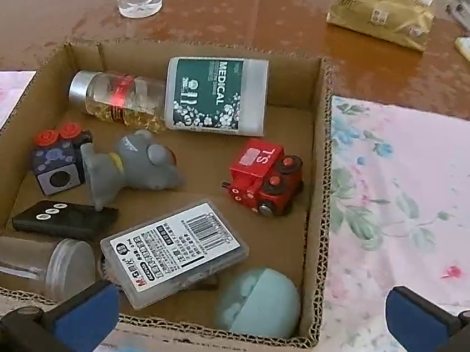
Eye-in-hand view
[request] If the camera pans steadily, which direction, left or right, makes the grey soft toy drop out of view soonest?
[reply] Right
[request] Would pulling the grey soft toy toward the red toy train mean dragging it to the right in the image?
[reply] Yes
